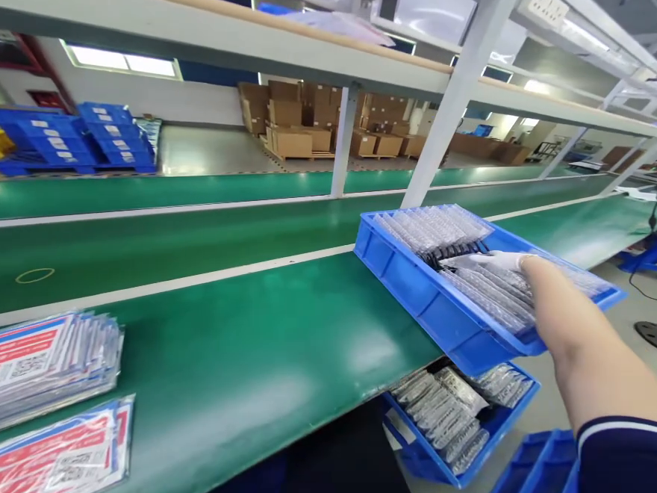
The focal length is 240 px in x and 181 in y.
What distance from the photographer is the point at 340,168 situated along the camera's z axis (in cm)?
93.2

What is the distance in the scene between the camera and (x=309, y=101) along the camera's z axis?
4380mm

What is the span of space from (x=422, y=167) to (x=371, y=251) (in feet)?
1.038

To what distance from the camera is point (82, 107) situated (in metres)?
2.304

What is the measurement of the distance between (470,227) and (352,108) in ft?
2.094

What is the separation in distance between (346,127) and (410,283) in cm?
75.0

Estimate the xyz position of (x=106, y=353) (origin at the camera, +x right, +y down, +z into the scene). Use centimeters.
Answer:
(-31.8, 20.6, 39.2)

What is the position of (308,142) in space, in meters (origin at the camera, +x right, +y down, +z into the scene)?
(-0.272, -2.006, 3.418)

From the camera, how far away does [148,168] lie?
2887mm

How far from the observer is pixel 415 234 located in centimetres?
52.6

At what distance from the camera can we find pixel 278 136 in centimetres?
341.3

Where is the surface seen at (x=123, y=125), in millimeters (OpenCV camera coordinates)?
(-1898, -1519, 2400)

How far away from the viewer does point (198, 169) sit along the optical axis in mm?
2835

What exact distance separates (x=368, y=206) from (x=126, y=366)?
1.055m

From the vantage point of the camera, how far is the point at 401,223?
0.554 m

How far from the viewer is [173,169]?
313.2cm

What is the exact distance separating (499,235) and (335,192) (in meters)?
0.677

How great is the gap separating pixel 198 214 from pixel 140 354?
1.881ft
